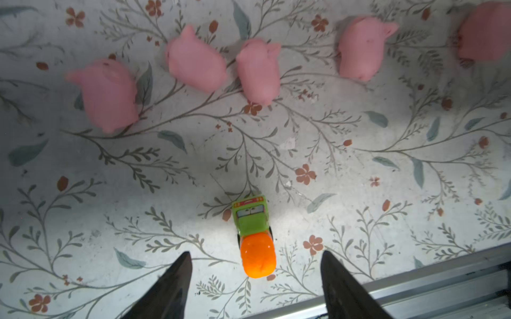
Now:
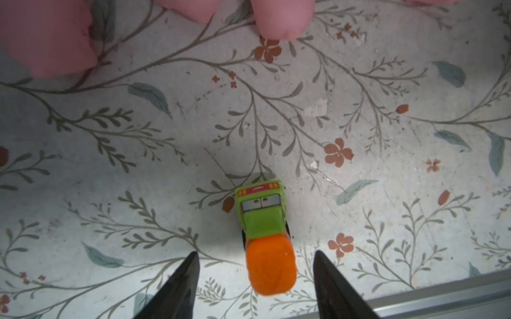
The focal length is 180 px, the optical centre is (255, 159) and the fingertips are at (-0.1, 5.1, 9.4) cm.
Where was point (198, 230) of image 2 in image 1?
[204, 235]
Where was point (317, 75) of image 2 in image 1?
[287, 122]
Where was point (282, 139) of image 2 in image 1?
[265, 166]
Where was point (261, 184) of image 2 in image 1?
[250, 198]
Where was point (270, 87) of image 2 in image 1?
[255, 131]
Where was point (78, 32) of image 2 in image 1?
[128, 100]
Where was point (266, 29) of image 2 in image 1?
[250, 95]
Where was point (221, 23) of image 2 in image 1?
[221, 91]
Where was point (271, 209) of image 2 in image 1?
[257, 215]
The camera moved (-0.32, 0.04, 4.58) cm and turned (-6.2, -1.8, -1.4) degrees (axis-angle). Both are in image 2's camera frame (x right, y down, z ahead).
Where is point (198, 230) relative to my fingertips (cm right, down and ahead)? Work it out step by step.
Match in image 1: (204, 235)
Lens distortion: small, but non-square pixels can throw off triangulation
Depth ≈ 12.0 cm
Right of the camera ≈ -3.8 cm
Down from the camera ≈ 4.4 cm
From the fingertips = (right, down, depth) - fingertips = (-3.8, 4.4, 12.0) - (-0.1, 5.1, 9.4) = (-3.7, -0.7, 2.6) cm
Would closing now pinch that exact spot? no
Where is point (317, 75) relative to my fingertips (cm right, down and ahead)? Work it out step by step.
Match in image 1: (287, 122)
Lens distortion: small
Without the rotation = (287, 122) rotated by (6.2, 1.8, 1.4) degrees = (295, 102)
Parallax in y = 102 - 75 = 27 px
Pixels from centre = 102 - 159 = -57 px
Depth = (focal length × move down - pixels from centre × move ahead) / parallax = (180 × 0.04 - (-57) × 4.58) / 27 = (7.2 - (-261.06)) / 27 = 268.26 / 27 = 9.9 cm
Right of the camera ≈ 3.4 cm
Down from the camera ≈ -4.4 cm
From the fingertips = (right, down, depth) - fingertips = (3.4, -4.4, 9.9) - (-0.1, 5.1, 9.4) = (3.5, -9.5, 0.5) cm
Would closing now pinch that exact spot? no
